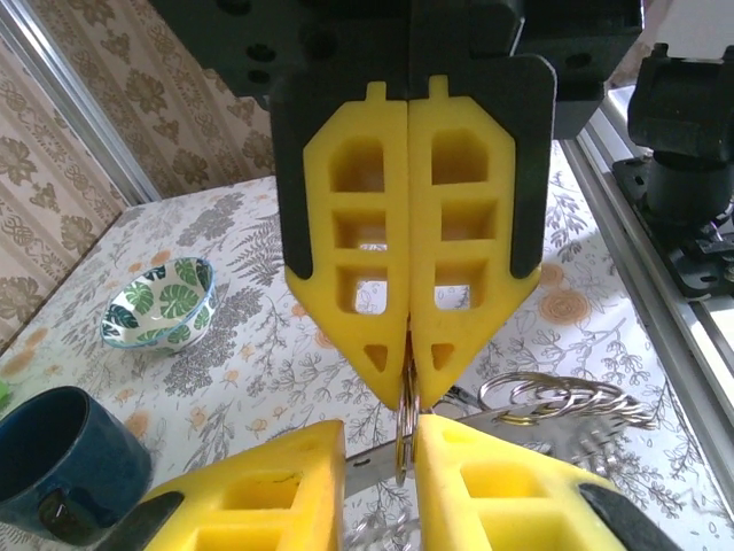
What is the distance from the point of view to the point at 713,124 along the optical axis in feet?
0.988

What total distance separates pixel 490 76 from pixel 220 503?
0.082m

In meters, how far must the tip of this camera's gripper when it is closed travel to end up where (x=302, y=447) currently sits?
0.021

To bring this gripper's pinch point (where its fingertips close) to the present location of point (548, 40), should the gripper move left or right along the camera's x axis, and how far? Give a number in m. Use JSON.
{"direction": "right", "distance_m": 0.038}

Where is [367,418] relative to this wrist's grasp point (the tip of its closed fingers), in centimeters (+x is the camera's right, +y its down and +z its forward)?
(-0.4, 7.5, 25.1)

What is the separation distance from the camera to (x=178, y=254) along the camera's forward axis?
2.012ft

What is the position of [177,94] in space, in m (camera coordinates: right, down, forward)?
(-0.304, -0.284, 0.695)

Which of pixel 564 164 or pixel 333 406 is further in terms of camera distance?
pixel 564 164

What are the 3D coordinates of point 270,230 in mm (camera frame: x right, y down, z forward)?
(-134, -61, 592)

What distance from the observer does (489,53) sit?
0.258 feet

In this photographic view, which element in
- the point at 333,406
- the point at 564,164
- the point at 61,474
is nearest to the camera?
the point at 61,474

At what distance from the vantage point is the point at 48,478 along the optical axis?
278mm

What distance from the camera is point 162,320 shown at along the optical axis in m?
0.489

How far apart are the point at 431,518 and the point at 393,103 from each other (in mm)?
68

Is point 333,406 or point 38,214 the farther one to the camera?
point 38,214

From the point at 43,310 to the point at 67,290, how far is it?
0.125 feet

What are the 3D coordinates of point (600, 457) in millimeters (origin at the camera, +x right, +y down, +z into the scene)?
(144, 114, 278)

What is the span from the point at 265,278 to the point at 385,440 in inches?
10.19

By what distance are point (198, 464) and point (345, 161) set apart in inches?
13.61

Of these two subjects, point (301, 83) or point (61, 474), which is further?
point (61, 474)

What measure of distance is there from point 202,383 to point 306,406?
118mm

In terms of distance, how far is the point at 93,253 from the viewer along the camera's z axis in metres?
0.691

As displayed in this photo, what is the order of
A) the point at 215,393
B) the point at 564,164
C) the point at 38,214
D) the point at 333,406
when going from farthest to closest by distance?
the point at 38,214, the point at 564,164, the point at 215,393, the point at 333,406

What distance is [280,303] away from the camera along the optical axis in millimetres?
475

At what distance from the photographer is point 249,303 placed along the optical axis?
19.26 inches

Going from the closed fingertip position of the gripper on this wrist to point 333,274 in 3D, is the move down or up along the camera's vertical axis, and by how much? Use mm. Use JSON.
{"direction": "up", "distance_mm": 35}

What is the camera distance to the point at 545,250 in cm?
42.5
